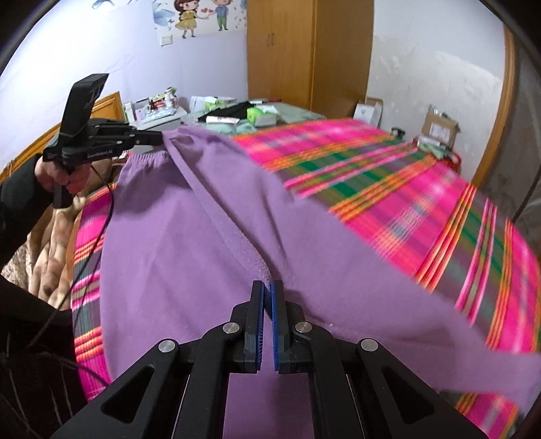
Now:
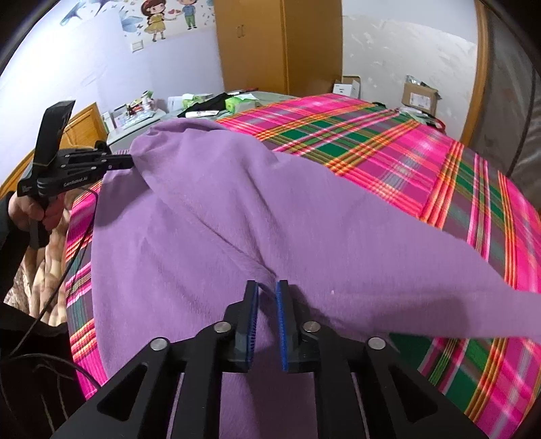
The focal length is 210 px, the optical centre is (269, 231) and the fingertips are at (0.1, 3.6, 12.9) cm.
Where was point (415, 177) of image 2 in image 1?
[420, 227]
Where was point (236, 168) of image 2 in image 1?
[254, 195]
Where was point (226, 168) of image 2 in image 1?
[244, 192]
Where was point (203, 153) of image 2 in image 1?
[224, 170]
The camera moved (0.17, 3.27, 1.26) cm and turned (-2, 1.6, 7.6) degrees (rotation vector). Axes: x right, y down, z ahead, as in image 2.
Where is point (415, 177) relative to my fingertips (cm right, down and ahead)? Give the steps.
In image 1: (420, 227)
Lens distortion: too large to triangulate
Depth by eye ≈ 22.6 cm
Right of the camera ≈ 19.6 cm
Down from the camera ≈ -7.4 cm
Offset = (right, down, depth) - fingertips = (19.6, -7.4, 22.6) - (0.1, 3.6, 12.9) = (19.5, -11.0, 9.7) cm
Between the fingers? no
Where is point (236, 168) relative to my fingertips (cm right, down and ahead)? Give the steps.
In image 1: (254, 195)
Lens distortion: too large to triangulate
Depth by eye ≈ 19.4 cm
Right of the camera ≈ -3.2 cm
Down from the camera ≈ -6.1 cm
Offset = (right, down, depth) - fingertips = (-3.2, -6.1, 19.4) - (0.1, 3.6, 12.9) = (-3.3, -9.7, 6.5) cm
Between the fingers? no
